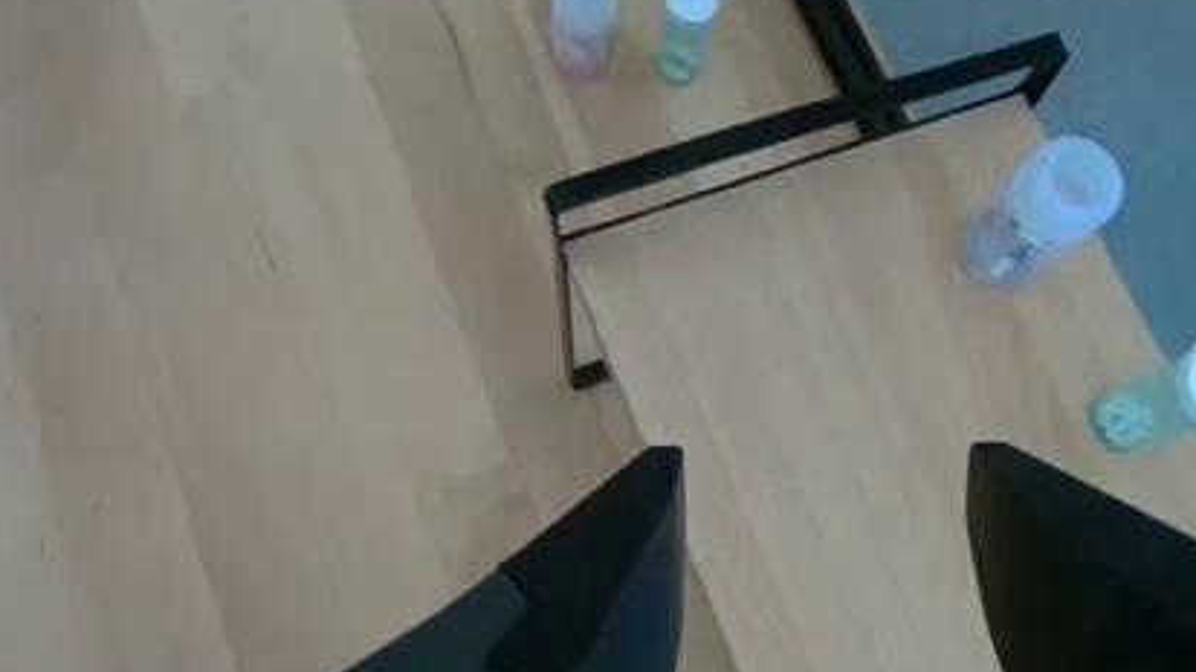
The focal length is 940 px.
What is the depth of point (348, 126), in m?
0.484
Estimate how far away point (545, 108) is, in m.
0.505
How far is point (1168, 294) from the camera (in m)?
1.512
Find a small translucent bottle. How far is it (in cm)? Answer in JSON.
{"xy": [1055, 207], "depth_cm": 30.0}
